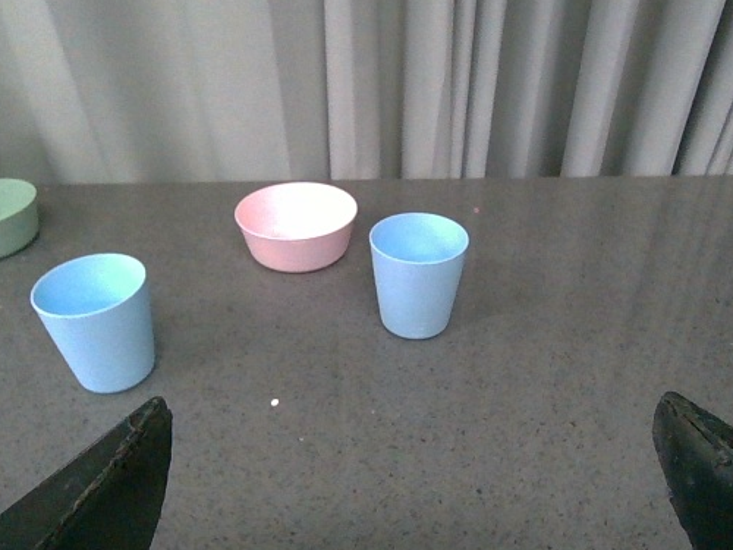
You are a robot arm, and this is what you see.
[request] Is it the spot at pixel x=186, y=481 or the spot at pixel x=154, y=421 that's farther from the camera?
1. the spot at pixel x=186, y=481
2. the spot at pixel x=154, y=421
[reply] 1.
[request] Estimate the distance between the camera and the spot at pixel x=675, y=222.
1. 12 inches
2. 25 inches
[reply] 2.
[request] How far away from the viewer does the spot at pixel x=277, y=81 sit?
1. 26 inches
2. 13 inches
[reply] 1.
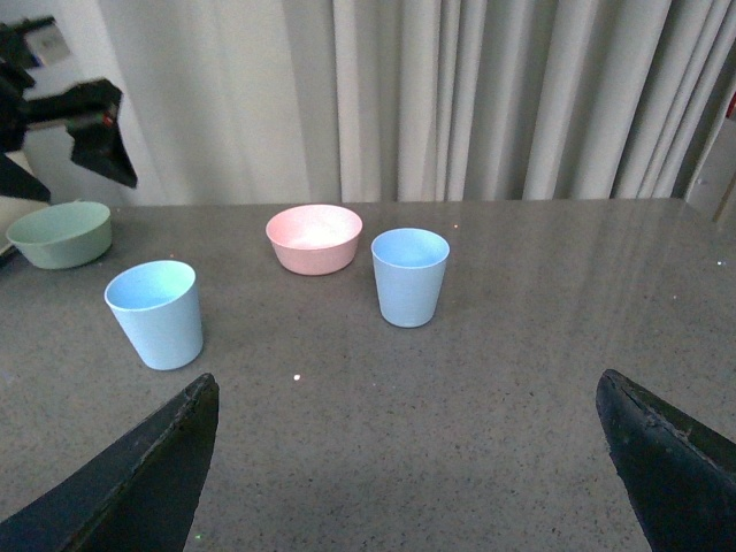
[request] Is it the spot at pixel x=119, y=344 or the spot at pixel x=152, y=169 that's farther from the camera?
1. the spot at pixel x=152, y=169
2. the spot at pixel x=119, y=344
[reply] 1.
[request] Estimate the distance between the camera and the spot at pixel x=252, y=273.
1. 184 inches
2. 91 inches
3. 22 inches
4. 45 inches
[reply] 3.
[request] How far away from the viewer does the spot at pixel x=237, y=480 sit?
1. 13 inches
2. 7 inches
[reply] 1.
